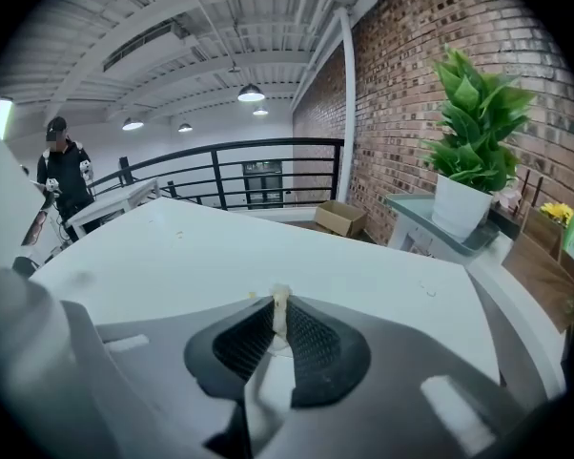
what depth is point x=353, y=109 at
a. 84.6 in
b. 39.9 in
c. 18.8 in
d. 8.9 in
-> b. 39.9 in
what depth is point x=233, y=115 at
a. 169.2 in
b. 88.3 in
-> a. 169.2 in
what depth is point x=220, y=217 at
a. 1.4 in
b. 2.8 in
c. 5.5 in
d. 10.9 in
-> d. 10.9 in
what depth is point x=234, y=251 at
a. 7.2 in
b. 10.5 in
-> a. 7.2 in
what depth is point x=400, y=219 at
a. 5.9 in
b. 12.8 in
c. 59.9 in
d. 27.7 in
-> b. 12.8 in
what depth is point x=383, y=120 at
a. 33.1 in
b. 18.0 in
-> a. 33.1 in
